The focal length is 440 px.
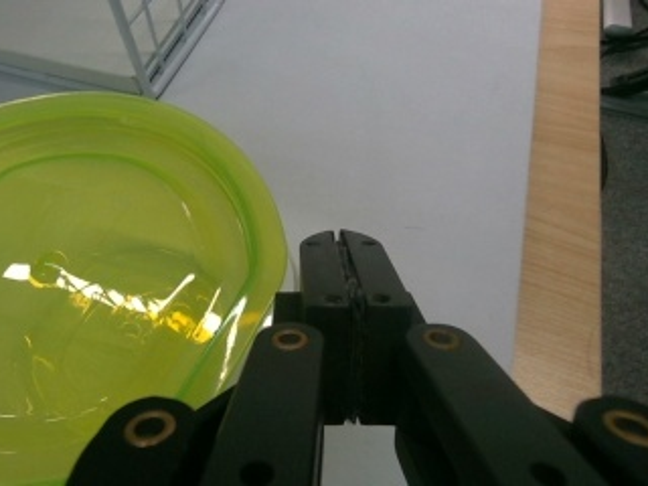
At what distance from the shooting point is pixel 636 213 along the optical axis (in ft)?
3.03

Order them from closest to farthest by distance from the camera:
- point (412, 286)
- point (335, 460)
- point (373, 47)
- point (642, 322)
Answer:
point (335, 460) < point (412, 286) < point (373, 47) < point (642, 322)

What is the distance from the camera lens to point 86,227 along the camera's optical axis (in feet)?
0.53

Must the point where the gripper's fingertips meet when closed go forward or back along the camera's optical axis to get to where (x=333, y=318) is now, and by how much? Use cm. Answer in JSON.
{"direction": "back", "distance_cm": 3.4}

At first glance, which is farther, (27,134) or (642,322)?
(642,322)

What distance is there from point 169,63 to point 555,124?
191mm

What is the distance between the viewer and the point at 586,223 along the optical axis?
0.631ft

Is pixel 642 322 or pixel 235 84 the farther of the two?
pixel 642 322

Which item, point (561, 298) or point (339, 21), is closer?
point (561, 298)

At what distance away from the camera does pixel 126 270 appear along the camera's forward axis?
15.1 centimetres

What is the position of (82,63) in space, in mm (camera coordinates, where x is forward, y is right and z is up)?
(194, -111, 82)

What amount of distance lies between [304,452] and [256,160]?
0.511ft

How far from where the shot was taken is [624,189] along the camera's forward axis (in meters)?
0.95

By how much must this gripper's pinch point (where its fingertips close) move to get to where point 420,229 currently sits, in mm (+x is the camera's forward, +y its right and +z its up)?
(68, 36, 12)

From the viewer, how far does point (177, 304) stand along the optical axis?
141mm

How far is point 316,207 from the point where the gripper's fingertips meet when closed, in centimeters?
7.3

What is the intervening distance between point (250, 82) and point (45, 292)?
133mm

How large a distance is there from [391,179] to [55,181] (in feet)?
0.45

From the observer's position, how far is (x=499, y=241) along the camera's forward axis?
180 mm

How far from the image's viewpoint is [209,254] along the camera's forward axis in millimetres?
159

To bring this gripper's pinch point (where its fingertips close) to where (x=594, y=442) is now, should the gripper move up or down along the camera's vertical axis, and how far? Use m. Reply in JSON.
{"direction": "down", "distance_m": 0.018}

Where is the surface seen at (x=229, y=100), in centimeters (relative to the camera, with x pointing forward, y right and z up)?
(20.9, -4.5, 6.8)

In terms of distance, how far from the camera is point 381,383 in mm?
78

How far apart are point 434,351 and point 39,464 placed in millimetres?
94

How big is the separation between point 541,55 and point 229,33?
0.554ft

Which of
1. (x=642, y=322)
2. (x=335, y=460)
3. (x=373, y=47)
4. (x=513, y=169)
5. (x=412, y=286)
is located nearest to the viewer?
(x=335, y=460)

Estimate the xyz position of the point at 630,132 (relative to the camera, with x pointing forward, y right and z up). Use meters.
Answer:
(1.030, 0.693, 0.250)
